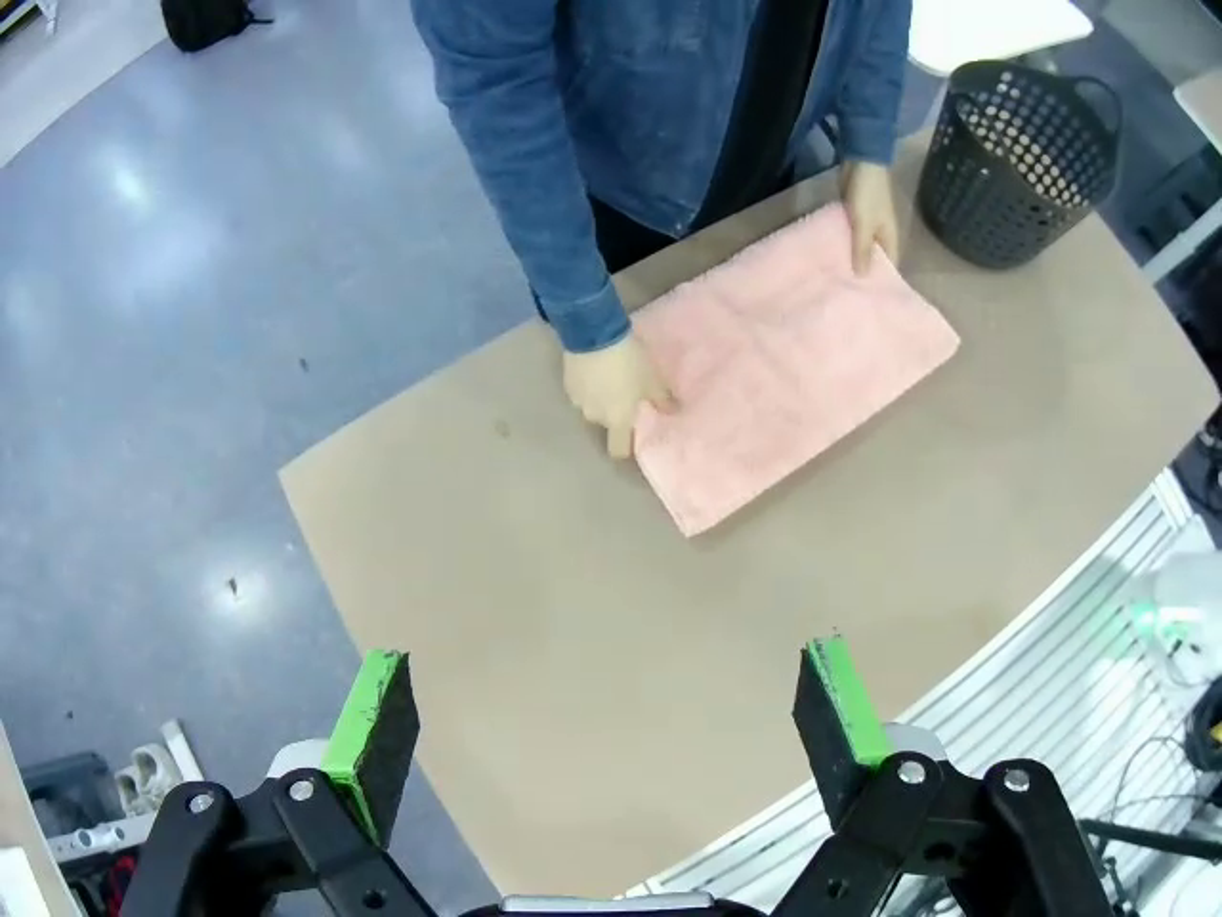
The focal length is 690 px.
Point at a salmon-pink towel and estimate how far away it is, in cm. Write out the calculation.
Location: (778, 348)
Edges: (709, 274), (827, 445)
Size in the image = √((827 − 709)² + (445 − 274)²) = 208 px
True size ≈ 23.5 cm
Depth = focal length × true size / size in the image = 690 × 23.5 / 208 = 78.0 cm
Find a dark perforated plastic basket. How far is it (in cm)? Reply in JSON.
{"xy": [1024, 151], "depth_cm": 78.4}
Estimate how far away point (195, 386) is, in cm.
174.1
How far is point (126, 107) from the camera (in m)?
2.10
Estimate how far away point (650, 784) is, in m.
0.66
